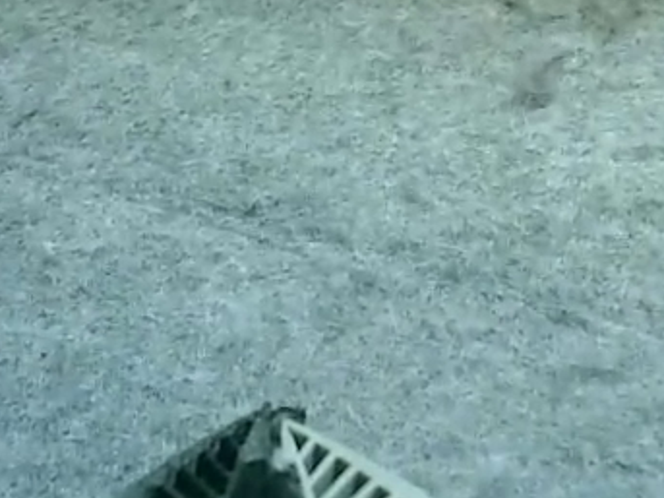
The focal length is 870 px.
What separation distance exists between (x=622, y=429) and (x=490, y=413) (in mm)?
31

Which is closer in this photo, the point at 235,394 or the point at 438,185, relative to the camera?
the point at 235,394

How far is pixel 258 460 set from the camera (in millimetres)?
120

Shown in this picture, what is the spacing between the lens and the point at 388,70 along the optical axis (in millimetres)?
286

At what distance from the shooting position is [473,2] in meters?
0.30

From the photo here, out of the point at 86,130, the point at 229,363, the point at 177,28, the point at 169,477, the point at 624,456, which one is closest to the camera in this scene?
the point at 169,477

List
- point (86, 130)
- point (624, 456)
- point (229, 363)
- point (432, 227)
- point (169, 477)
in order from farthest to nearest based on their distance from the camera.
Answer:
point (86, 130), point (432, 227), point (229, 363), point (624, 456), point (169, 477)

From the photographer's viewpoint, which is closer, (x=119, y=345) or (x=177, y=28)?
(x=119, y=345)

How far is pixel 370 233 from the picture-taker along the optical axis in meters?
0.25

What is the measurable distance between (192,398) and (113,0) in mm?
166

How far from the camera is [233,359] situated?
22.8 cm

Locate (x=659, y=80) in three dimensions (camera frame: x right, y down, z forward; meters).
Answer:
(0.100, -0.051, 0.273)

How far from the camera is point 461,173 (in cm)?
25.8

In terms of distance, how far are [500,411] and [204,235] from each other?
0.10m

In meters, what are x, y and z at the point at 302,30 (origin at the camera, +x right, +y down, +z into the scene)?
(-0.010, -0.074, 0.302)

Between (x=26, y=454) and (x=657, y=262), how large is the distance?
17.2 centimetres

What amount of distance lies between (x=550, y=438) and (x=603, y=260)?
5.5cm

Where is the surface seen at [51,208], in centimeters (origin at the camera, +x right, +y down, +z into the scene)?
(-8.5, -1.2, 26.5)

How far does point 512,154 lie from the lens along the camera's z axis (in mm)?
260

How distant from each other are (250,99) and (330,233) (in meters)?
0.06

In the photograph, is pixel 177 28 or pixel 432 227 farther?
pixel 177 28

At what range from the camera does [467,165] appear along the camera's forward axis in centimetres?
26.0

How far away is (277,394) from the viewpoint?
22.1 cm
